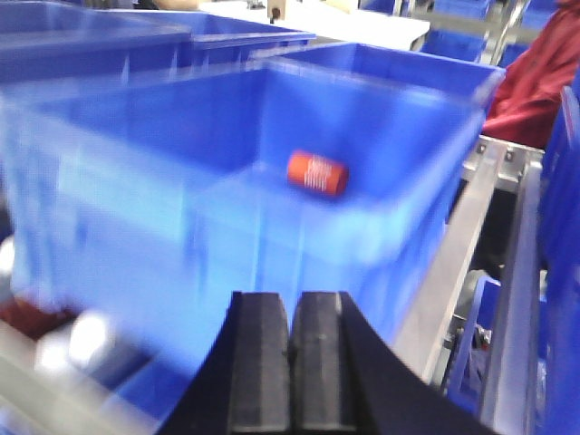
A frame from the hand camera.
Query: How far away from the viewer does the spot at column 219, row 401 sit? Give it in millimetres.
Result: 75 mm
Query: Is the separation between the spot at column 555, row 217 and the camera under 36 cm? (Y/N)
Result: N
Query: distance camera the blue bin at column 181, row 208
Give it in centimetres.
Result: 25.9 cm
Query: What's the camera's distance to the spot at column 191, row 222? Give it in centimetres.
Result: 26.4 cm
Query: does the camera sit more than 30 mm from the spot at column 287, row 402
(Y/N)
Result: Y
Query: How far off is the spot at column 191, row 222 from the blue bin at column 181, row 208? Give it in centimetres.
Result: 1.1 cm
